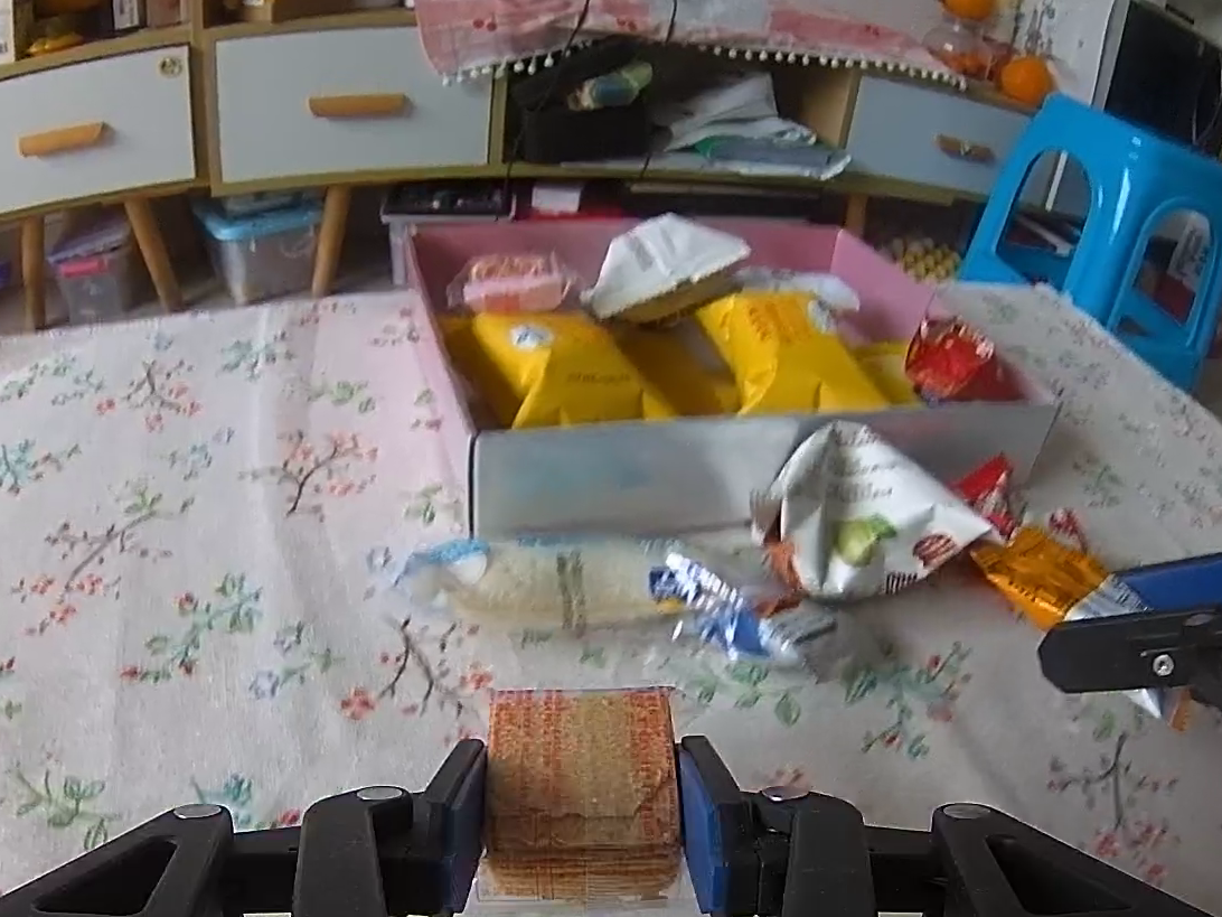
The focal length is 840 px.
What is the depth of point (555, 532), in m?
0.281
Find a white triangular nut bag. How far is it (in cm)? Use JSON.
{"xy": [856, 516], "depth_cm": 24.3}
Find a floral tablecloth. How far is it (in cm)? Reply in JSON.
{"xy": [84, 567], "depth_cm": 25.9}
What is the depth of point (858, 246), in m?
0.436
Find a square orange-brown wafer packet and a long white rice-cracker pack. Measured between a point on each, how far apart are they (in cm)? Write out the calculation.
Square orange-brown wafer packet: at (583, 774), depth ~ 13.3 cm
Long white rice-cracker pack: at (554, 578), depth ~ 24.5 cm
Offset across the image ~ 3.0 cm
Depth offset = 24.5 - 13.3 = 11.2 cm
Distance = sqrt(offset across the image**2 + depth offset**2) = sqrt(3.0**2 + 11.2**2) = 11.6 cm
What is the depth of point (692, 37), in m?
0.995
